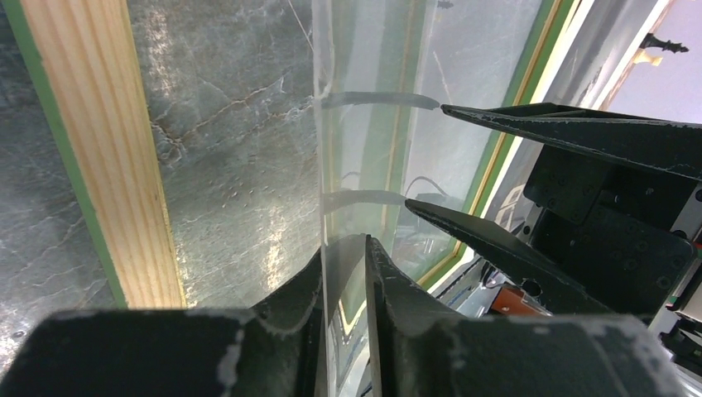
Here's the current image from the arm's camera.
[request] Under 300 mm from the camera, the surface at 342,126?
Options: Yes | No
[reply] Yes
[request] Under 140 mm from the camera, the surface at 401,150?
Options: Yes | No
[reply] No
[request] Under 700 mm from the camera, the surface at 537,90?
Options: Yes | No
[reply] Yes
